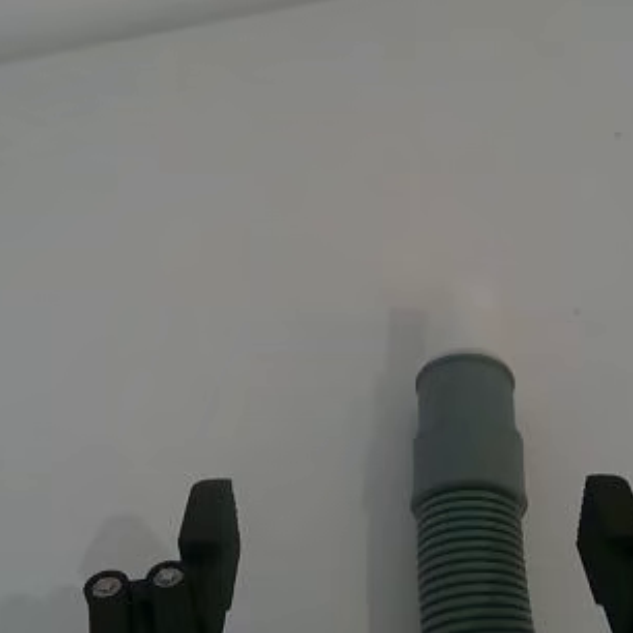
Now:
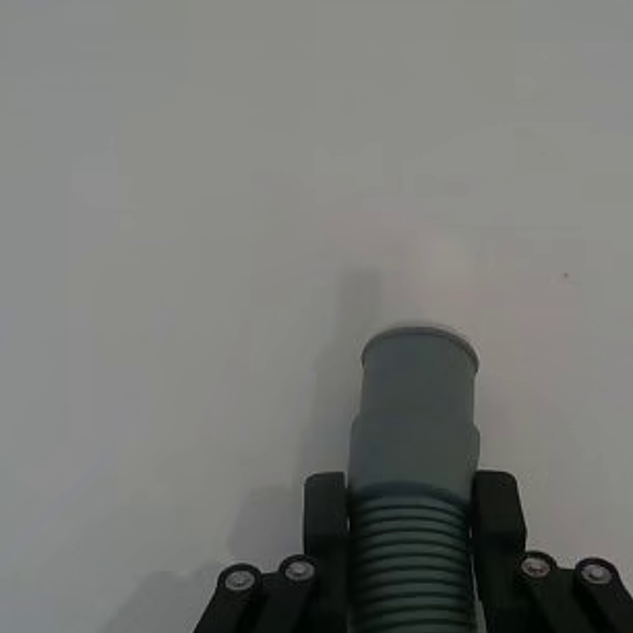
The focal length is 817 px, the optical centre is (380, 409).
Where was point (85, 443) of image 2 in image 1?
[176, 465]
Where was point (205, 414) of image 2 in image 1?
[278, 438]
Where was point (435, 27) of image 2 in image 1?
[460, 98]
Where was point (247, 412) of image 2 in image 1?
[314, 436]
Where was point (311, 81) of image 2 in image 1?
[354, 148]
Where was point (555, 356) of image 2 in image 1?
[579, 382]
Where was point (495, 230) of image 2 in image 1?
[522, 274]
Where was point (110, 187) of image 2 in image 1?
[185, 245]
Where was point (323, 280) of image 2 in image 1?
[374, 321]
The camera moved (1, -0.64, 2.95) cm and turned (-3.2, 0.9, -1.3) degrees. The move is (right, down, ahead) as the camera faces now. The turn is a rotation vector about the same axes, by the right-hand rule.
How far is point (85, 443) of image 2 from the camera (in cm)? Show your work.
Same point in image 1: (176, 465)
Lens distortion: small
With the camera's turn undone = (176, 465) rotated by (3.2, -0.9, 1.3) degrees = (162, 415)
Disparity in x = 162 − 85 = 77 px
Pixels from centre = 162 − 380 = -218 px
Depth = (focal length × move right − pixels from centre × move ahead) / disparity = (817 × 1 − (-218) × 2.95) / 77 = (817 − (-643.1)) / 77 = 1460.1 / 77 = 19.0 cm
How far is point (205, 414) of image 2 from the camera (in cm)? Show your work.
Same point in image 1: (278, 438)
Lens distortion: small
With the camera's turn undone = (278, 438) rotated by (3.2, -0.9, 1.3) degrees = (265, 390)
Disparity in x = 265 − 205 = 60 px
Pixels from centre = 265 − 380 = -115 px
Depth = (focal length × move right − pixels from centre × move ahead) / disparity = (817 × 1 − (-115) × 2.95) / 60 = (817 − (-339.25)) / 60 = 1156.25 / 60 = 19.3 cm
